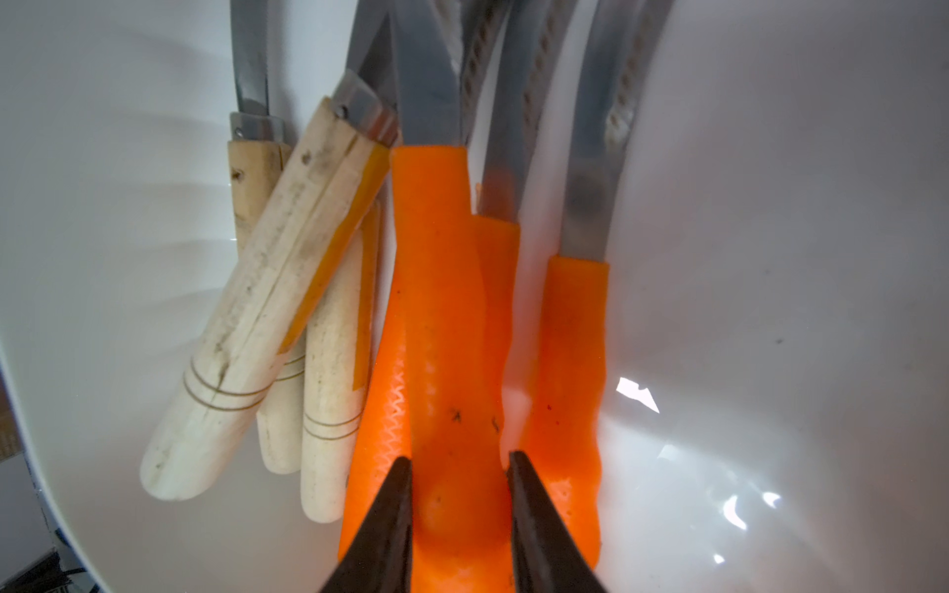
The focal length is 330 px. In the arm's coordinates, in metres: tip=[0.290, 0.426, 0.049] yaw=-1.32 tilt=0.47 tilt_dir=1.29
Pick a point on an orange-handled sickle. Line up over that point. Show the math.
Orange-handled sickle: at (558, 439)
Spot straight below the gripper: (465, 475)
Offset right in the picture ≈ 0.023 m
Offset up in the picture ≈ 0.010 m
Picture right, in the arm's axes = (cos(yaw), sin(yaw)) = (cos(-1.32), sin(-1.32)) = (0.248, -0.969)
Picture up, in the arm's axes = (-sin(yaw), cos(yaw)) = (0.969, 0.248)
Move = offset right * picture right + offset up * picture up = 0.023 * (0.248, -0.969) + 0.010 * (0.969, 0.248) = (0.015, -0.020) m
New position = tip + move = (0.290, 0.426) + (0.015, -0.020) = (0.305, 0.406) m
Distance to move = sqrt(0.015^2 + (-0.020)^2) = 0.025 m
Lined up already (within 0.02 m)? 0.025 >= 0.02, so no
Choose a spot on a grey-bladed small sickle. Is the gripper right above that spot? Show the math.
Grey-bladed small sickle: at (627, 23)
Spot straight below the gripper: (465, 475)
Offset right in the picture ≈ 0.030 m
Offset up in the picture ≈ 0.110 m
Picture right, in the arm's axes = (cos(yaw), sin(yaw)) = (cos(-1.32), sin(-1.32)) = (0.248, -0.969)
Picture up, in the arm's axes = (-sin(yaw), cos(yaw)) = (0.969, 0.248)
Move = offset right * picture right + offset up * picture up = 0.030 * (0.248, -0.969) + 0.110 * (0.969, 0.248) = (0.114, -0.002) m
New position = tip + move = (0.290, 0.426) + (0.114, -0.002) = (0.404, 0.424) m
Distance to move = sqrt(0.114^2 + (-0.002)^2) = 0.114 m
Lined up (within 0.02 m)? 0.114 >= 0.02, so no
